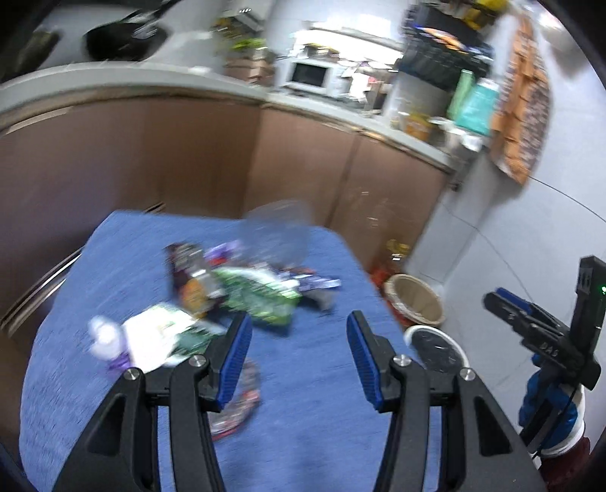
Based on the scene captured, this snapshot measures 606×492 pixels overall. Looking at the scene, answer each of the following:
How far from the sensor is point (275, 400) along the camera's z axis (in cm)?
22.8

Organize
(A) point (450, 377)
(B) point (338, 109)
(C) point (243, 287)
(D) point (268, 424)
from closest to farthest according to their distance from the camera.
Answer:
(A) point (450, 377)
(D) point (268, 424)
(C) point (243, 287)
(B) point (338, 109)

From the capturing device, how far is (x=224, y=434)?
17.3 centimetres

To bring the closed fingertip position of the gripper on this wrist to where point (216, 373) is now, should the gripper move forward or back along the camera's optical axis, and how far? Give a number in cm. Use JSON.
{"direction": "back", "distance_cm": 6.0}

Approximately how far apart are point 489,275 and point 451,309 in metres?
0.227

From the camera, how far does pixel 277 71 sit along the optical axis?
1.204m

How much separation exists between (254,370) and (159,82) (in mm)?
581

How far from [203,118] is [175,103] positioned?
0.140 meters

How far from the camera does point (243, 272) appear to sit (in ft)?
0.999

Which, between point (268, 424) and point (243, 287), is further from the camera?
point (243, 287)

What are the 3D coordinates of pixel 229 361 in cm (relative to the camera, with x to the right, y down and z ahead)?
(-2.6, 4.0, 7.9)

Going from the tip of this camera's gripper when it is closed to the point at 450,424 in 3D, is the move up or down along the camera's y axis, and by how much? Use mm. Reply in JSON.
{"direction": "down", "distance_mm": 22}

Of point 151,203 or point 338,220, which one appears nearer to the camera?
point 151,203

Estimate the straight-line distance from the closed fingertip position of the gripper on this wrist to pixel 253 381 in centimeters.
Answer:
15.2

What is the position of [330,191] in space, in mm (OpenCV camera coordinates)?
(139, -293, 1032)

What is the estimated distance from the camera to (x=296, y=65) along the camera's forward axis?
1.164 metres

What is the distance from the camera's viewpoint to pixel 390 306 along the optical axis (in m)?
0.767

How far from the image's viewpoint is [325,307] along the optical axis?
0.374 meters

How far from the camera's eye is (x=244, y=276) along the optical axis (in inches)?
11.84

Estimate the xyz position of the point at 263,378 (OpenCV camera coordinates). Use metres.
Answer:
(-0.044, 0.146, 0.248)

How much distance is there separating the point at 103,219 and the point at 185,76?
0.394 metres

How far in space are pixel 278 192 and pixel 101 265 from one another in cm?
89.8

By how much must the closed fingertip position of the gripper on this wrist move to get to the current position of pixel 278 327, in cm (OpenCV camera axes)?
(-2.9, 6.7, 18.7)

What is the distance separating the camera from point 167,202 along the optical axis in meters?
0.602

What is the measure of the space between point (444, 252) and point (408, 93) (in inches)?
41.04

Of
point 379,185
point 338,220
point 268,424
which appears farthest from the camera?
point 338,220

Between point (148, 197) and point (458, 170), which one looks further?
point (458, 170)
